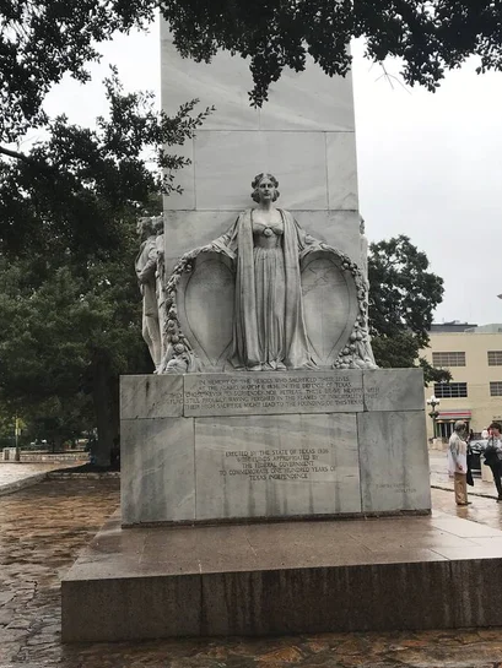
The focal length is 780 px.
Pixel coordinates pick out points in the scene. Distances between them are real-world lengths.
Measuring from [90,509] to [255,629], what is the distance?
13392mm

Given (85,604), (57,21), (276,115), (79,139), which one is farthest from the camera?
(276,115)

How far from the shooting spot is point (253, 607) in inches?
221

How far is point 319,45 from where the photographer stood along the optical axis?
15.4 ft

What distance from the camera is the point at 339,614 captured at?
5.68 meters

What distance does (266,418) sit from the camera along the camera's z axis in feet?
28.0

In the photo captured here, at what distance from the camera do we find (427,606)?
225 inches

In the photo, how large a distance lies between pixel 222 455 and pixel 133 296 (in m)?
25.3

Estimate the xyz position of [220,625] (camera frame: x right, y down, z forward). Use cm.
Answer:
(-22, 210, 560)

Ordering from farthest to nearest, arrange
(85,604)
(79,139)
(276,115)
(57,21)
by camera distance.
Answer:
(276,115)
(79,139)
(57,21)
(85,604)

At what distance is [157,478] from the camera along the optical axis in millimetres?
8328

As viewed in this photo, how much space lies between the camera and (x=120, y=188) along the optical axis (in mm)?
8347

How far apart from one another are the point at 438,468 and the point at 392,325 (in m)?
10.0

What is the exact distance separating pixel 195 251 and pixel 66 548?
4.99m

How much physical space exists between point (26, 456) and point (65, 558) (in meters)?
58.8

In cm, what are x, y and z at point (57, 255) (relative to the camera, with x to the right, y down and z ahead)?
(-246, -99, 993)

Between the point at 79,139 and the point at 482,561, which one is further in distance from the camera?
the point at 79,139

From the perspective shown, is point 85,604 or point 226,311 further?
point 226,311

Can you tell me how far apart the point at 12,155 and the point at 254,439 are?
3.81 meters

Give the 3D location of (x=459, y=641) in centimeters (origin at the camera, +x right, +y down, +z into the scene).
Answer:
(145, 214, 539)

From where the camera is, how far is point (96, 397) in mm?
34397

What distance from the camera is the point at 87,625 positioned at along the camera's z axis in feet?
18.1

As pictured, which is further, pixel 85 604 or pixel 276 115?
pixel 276 115
